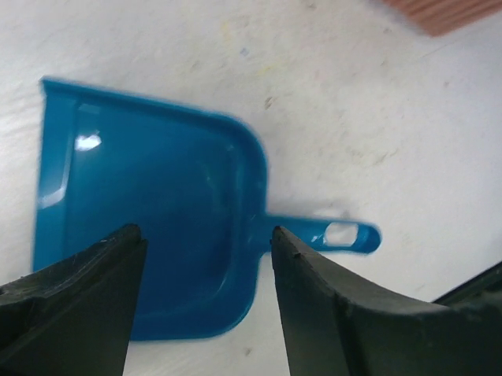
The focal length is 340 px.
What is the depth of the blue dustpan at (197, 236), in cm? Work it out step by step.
Physical size ≈ 12.2 cm
Endpoints: (178, 338), (220, 115)
Size in pixels = √((220 - 178)² + (338 - 115)²) = 227 px
Distance from the camera = focal length × physical size / size in pixels = 340 × 12.2 / 227 = 18.3 cm
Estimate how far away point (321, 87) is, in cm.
20.7
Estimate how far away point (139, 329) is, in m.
0.183
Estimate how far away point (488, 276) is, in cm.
26.9
